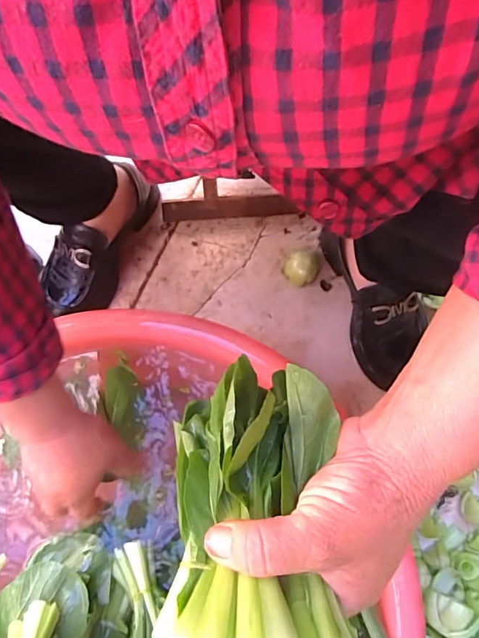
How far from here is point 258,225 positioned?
65.3 cm

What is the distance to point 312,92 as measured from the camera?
146 millimetres

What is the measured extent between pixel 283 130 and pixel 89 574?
0.41 m

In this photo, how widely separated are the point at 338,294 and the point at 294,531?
45.7 centimetres

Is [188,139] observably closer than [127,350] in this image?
Yes

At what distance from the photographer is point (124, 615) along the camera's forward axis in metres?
0.41

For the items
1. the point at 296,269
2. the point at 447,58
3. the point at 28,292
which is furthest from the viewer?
the point at 296,269

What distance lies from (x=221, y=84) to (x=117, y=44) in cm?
3.4

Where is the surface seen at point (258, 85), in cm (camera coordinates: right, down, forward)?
(0.6, -7.7, 14.9)

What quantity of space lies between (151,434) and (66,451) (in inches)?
4.14

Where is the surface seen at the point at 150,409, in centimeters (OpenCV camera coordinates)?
(-9.3, 9.5, 46.1)

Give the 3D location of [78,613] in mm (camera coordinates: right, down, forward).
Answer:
(-138, 253, 378)

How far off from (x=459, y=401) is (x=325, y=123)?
0.446 ft

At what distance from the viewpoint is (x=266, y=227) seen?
2.143 feet

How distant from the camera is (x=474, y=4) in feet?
0.40

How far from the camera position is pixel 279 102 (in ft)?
0.50

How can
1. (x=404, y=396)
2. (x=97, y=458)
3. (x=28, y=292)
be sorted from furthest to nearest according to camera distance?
1. (x=97, y=458)
2. (x=28, y=292)
3. (x=404, y=396)

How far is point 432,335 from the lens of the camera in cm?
22.7

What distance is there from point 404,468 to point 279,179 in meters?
0.18

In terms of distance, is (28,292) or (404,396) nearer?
(404,396)

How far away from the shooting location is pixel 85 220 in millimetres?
560

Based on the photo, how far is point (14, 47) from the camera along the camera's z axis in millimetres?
147

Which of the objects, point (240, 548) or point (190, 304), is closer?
point (240, 548)
